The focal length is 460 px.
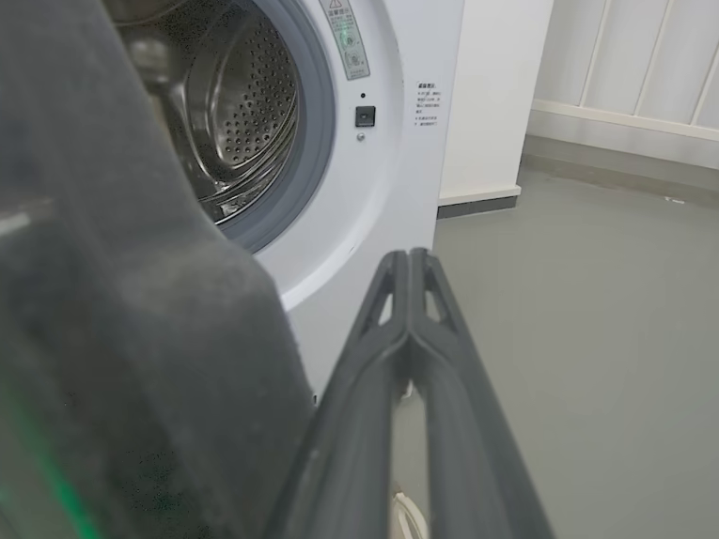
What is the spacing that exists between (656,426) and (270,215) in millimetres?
697

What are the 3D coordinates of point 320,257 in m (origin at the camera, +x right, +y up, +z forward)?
(-0.045, 0.015, 0.565)

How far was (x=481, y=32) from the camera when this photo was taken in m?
1.08

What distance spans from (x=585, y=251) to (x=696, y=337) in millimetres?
355

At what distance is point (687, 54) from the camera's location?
52.35 inches

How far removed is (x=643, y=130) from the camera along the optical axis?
154.3cm

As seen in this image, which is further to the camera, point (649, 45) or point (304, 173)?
point (649, 45)

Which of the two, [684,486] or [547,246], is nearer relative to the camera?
[684,486]

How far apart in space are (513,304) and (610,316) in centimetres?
21.0

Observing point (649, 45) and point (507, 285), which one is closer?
point (507, 285)

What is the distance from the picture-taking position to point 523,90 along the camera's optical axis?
3.980ft

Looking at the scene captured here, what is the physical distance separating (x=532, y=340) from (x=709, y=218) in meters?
0.96

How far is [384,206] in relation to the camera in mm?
539

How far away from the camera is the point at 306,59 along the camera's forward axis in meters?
0.43

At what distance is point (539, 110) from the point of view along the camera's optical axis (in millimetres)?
1692

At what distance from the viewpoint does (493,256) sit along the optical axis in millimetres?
1141

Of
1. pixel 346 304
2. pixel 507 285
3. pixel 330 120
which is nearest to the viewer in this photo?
pixel 330 120

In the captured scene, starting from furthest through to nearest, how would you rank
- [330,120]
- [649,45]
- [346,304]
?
[649,45]
[346,304]
[330,120]

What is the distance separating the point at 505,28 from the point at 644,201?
2.561 ft

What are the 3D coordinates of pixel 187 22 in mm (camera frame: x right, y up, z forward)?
(-262, 378, 712)

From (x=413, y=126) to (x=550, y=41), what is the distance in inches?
54.60

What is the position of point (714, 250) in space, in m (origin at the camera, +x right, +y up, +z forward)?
(1.000, 0.049, 1.185)

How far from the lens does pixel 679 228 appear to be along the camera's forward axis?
128.4 centimetres
